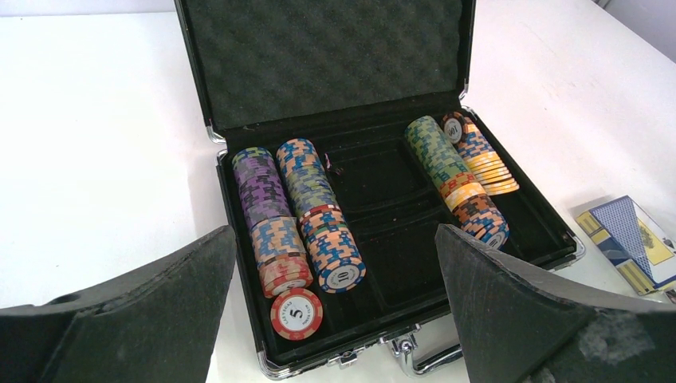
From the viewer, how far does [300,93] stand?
0.352m

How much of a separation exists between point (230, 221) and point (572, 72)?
58.1 centimetres

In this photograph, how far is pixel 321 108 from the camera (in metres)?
0.367

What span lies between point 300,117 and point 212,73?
94 mm

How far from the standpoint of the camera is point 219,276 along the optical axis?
12.8cm

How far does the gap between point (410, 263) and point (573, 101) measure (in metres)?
0.395

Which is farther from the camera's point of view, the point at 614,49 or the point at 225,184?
the point at 614,49

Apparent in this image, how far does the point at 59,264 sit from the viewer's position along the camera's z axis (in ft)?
0.939

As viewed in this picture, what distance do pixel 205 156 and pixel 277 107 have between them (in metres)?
0.096

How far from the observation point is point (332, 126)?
14.24 inches

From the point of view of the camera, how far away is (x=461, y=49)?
39.4cm

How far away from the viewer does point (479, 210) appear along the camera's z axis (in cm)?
31.2

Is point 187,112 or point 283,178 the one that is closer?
point 283,178

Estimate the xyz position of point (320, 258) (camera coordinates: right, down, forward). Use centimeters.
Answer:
(-1.6, 5.2, 27.4)

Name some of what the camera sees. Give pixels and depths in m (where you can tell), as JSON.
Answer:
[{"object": "card deck", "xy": [626, 239], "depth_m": 0.343}, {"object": "stacks", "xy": [318, 216], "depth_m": 0.289}, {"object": "case", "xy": [236, 239]}]

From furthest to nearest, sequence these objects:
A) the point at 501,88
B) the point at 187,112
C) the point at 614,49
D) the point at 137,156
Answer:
the point at 614,49 → the point at 501,88 → the point at 187,112 → the point at 137,156

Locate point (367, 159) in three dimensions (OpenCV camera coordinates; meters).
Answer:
(0.030, -0.036, 0.381)

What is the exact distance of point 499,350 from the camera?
93mm
